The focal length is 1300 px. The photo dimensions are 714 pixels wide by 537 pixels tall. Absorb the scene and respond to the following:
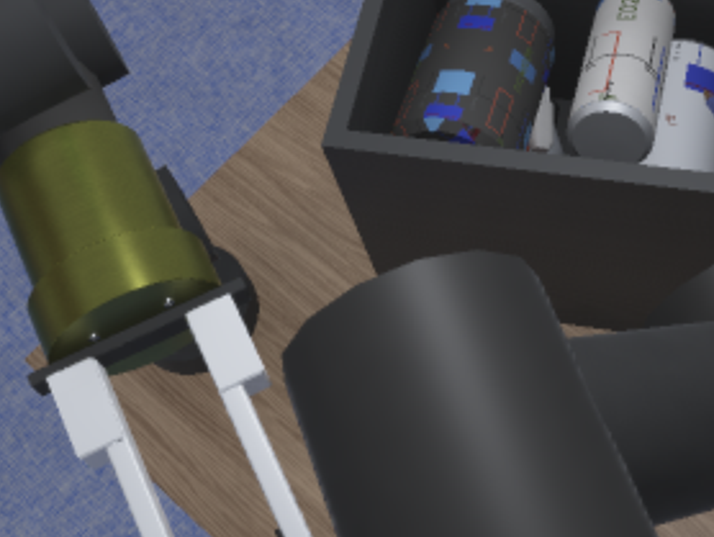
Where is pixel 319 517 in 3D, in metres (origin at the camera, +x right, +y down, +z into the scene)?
(-0.025, 0.172, 0.906)

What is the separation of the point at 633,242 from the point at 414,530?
46.4cm

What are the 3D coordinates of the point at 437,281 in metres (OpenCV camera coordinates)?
(0.024, 0.004, 0.390)

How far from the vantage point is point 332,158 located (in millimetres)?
787

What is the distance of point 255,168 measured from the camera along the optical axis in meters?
1.04

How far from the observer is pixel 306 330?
401 mm

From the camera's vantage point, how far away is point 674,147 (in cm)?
82.8

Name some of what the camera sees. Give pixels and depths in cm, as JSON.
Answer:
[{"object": "can", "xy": [622, 75], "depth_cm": 77.3}, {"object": "jar", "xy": [481, 70], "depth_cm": 83.6}]

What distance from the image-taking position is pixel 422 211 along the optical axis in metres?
0.82

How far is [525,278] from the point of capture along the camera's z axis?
1.335 ft

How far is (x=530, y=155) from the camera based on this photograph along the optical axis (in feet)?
2.44

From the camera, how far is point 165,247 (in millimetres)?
551
